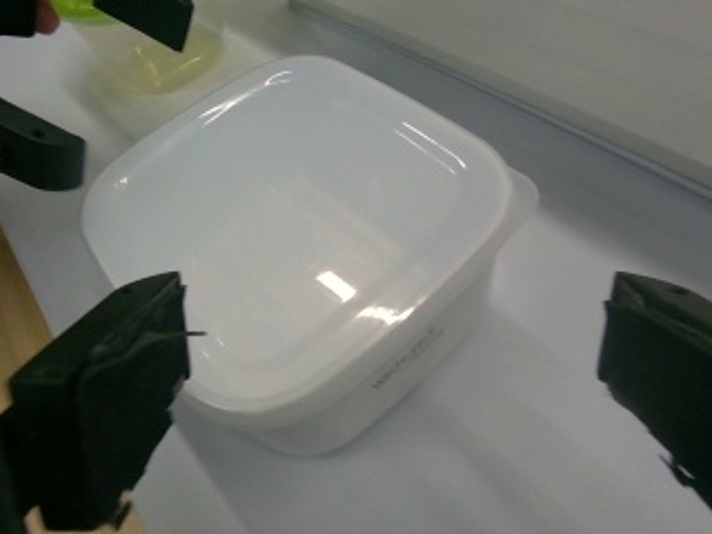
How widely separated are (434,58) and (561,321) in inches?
6.37

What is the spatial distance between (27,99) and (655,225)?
0.392 metres

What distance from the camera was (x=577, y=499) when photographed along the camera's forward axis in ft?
0.491

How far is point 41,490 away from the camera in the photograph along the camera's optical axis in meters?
0.065

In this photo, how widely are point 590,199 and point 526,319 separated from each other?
0.066 metres

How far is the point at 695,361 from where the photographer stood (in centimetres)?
6.9

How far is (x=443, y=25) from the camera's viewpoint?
269 millimetres

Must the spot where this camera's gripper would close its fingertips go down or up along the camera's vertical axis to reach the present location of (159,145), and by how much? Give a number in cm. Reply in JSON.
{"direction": "up", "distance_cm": 5.0}

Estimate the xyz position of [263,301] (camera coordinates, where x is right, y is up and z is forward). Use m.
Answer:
(-0.025, -0.009, 0.132)

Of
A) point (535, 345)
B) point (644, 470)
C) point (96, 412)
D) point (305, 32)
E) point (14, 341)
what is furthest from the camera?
point (305, 32)

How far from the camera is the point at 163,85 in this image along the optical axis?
314 millimetres

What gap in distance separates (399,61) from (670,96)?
0.141m

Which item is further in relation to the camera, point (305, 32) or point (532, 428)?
point (305, 32)

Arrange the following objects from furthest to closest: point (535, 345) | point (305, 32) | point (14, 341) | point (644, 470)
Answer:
point (305, 32)
point (14, 341)
point (535, 345)
point (644, 470)

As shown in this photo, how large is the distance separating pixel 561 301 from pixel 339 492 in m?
0.108

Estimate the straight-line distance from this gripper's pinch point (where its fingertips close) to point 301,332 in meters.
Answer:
0.026

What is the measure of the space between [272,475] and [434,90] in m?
0.208

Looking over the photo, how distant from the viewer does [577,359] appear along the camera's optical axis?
17.3 cm

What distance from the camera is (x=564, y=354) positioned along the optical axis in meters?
0.175

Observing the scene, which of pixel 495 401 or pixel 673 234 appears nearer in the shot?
pixel 495 401

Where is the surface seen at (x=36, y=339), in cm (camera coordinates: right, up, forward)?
(-14.6, -3.3, 21.9)

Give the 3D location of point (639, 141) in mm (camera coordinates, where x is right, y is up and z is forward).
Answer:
(119, 53, 204)

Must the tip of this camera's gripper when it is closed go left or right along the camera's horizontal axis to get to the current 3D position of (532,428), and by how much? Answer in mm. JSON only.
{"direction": "right", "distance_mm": 52}

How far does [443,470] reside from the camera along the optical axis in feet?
0.527

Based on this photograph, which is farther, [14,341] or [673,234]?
[14,341]

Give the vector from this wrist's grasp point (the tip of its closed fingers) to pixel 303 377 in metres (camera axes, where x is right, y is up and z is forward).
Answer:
(-0.020, -0.020, 0.004)

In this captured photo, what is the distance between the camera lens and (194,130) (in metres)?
0.175
